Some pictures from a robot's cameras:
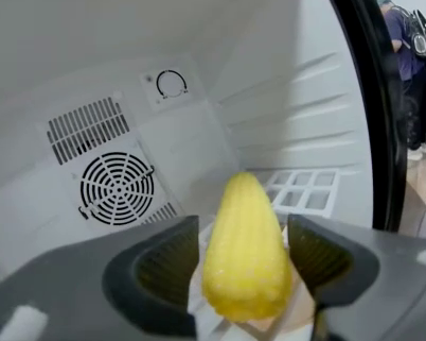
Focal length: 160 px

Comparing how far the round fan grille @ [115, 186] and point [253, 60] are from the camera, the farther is the round fan grille @ [115, 186].
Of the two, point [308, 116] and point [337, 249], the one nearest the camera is point [337, 249].
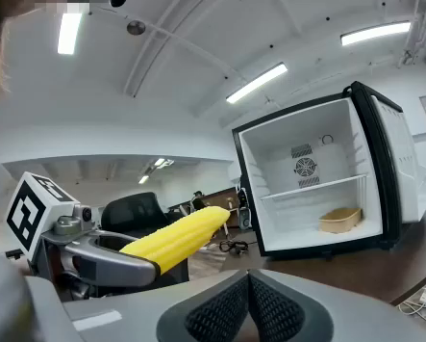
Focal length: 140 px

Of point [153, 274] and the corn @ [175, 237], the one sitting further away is the corn @ [175, 237].
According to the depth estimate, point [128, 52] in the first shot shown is 0.158m from the camera.
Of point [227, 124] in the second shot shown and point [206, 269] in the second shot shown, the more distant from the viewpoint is point [227, 124] in the second shot shown.
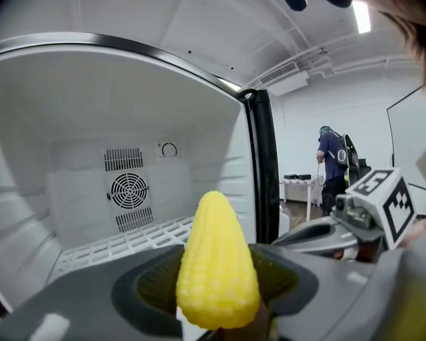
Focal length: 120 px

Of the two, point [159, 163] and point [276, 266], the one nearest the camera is point [276, 266].
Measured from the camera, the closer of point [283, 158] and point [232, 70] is point [232, 70].
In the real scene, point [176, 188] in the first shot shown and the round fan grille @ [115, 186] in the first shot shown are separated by 0.078m, point to point.
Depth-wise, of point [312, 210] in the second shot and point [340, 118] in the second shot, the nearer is point [340, 118] in the second shot.
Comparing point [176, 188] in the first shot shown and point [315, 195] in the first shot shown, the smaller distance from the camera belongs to point [315, 195] in the first shot shown.
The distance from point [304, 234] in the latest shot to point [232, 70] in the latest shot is 3.644m.
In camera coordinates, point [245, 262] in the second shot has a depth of 0.492m.
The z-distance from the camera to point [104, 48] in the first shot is 0.130m.
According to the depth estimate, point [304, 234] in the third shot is 0.141m from the camera.
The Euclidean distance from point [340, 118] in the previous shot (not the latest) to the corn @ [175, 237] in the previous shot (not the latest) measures 0.620m.
